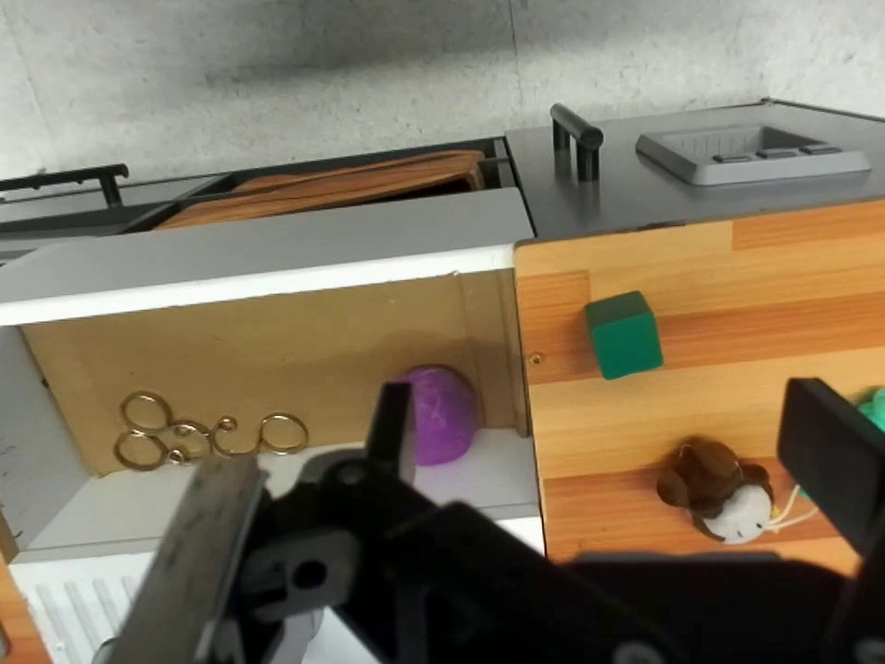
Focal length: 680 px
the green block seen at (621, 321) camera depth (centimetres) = 32
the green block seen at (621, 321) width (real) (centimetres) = 3
